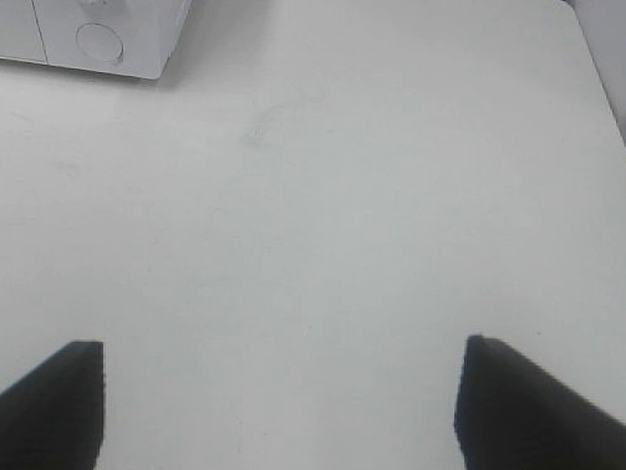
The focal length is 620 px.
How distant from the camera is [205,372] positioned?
373mm

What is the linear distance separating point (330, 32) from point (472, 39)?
0.467ft

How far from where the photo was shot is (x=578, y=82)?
1.971 feet

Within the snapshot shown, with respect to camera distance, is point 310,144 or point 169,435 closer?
point 169,435

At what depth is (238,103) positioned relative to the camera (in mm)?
522

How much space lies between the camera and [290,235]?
0.444m

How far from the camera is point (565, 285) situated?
44.9 cm

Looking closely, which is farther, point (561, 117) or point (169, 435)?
point (561, 117)

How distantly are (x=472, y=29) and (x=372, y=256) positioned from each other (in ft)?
1.040

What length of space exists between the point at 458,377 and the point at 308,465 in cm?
11.1

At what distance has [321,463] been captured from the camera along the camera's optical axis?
35.0 centimetres

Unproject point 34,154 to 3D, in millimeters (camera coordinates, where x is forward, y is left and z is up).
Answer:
(460, 210, 60)

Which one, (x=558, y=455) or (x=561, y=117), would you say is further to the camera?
(x=561, y=117)

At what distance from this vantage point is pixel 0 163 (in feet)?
1.477

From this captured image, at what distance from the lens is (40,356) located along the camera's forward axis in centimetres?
36.6

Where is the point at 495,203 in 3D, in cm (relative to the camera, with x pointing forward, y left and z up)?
(49.0, -14.1, 2.5)

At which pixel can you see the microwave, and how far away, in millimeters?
[72, 11], 457 millimeters

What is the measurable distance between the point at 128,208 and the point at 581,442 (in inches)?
15.61
